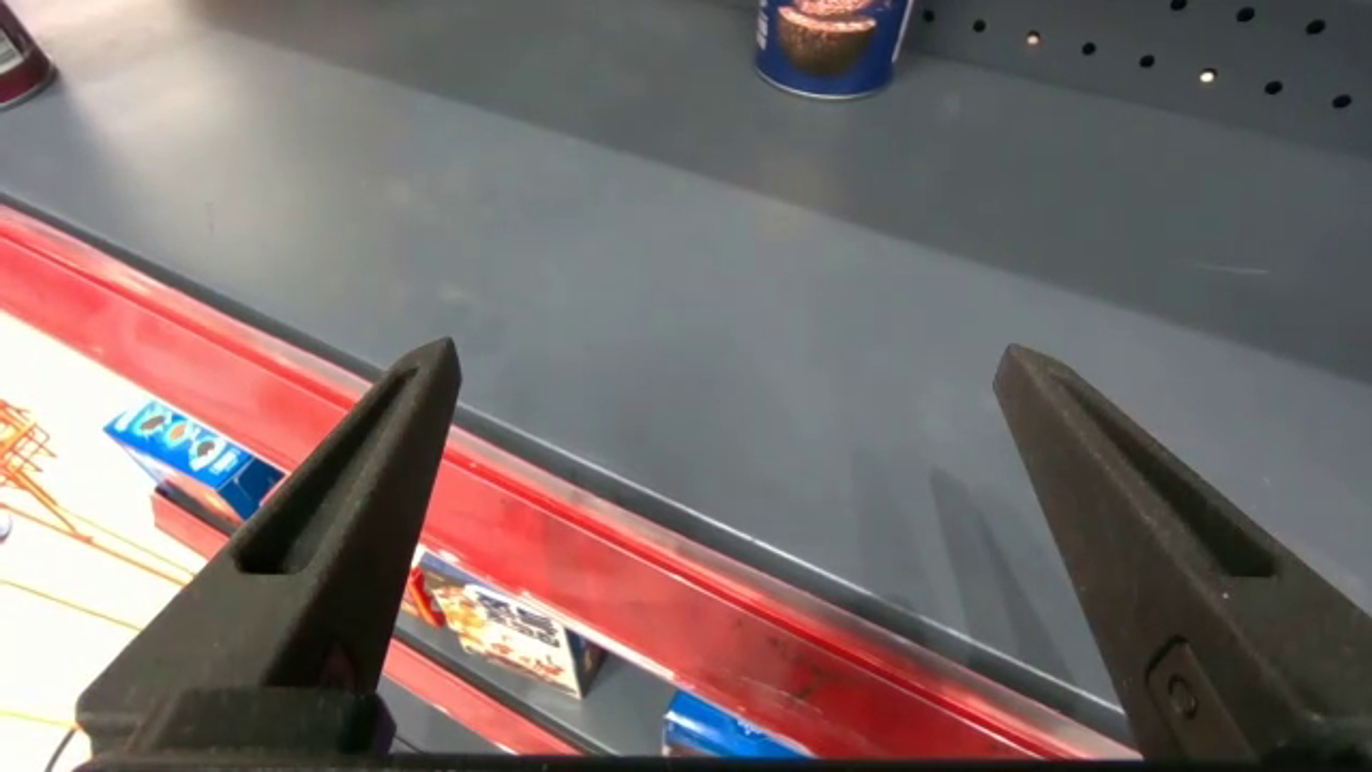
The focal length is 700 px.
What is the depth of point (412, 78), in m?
0.297
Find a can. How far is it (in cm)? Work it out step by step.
Location: (830, 41)
Endpoints: (759, 49), (899, 49)
Apparent size = 899 - 759 = 140 px
True size: about 5.9 cm
Depth = focal length * true size / apparent size = 700 * 5.9 / 140 = 29.5 cm
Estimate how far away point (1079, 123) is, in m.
0.274
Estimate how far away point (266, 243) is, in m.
0.231
